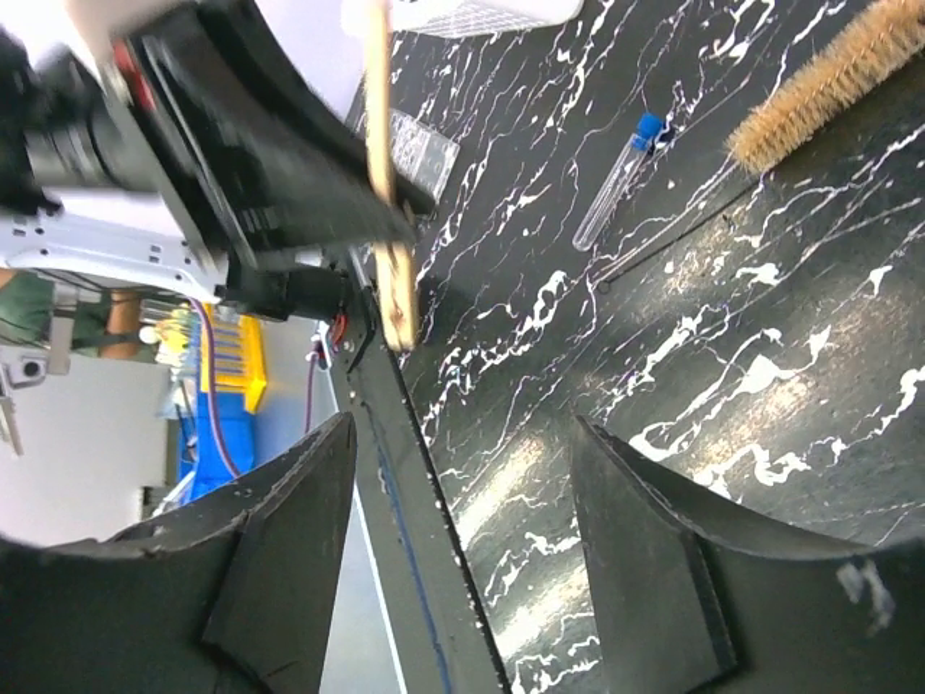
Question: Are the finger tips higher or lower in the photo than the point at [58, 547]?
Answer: Higher.

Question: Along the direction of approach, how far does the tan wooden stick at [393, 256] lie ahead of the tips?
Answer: 11.7 centimetres.

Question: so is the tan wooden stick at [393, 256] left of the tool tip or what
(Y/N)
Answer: Y.

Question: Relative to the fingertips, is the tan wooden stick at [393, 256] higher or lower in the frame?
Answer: Higher.

